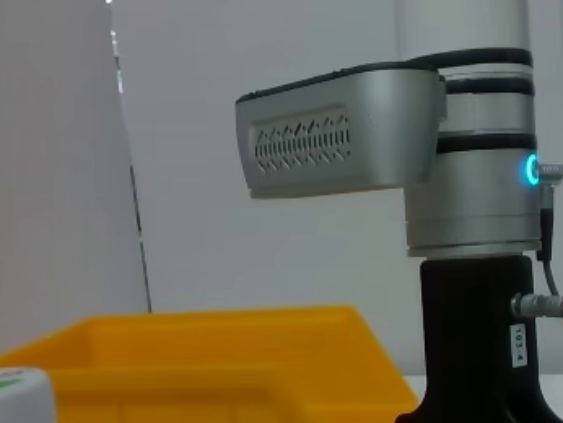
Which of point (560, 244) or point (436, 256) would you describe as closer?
point (436, 256)

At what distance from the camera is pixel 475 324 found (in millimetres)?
381

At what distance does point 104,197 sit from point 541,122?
38.2cm

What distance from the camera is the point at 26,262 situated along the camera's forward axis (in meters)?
0.771

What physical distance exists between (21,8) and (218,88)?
0.187m

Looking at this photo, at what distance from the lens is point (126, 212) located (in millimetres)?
919

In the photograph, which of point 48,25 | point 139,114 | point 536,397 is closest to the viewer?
point 536,397

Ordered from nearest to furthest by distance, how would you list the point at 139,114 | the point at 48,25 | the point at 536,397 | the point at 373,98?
1. the point at 373,98
2. the point at 536,397
3. the point at 48,25
4. the point at 139,114

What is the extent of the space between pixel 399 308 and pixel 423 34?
52.2 cm

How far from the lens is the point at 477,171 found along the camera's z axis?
376 mm

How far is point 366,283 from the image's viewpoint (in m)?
0.885

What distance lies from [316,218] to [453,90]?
518mm

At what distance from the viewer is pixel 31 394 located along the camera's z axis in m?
0.232

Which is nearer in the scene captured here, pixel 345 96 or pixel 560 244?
pixel 345 96

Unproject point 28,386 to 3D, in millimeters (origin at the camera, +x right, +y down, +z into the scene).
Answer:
(-59, 41, 233)

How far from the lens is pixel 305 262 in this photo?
0.900 m

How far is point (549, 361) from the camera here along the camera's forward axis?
2.771 feet

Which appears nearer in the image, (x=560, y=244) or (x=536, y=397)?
(x=536, y=397)

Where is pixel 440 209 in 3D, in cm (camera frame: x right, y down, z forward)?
(6.1, -0.1, 38.1)

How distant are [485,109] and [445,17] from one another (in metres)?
0.038

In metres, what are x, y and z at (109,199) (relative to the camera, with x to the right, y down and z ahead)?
(-0.153, -0.011, 0.892)

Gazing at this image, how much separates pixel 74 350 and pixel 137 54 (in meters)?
0.383

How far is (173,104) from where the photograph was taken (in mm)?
916
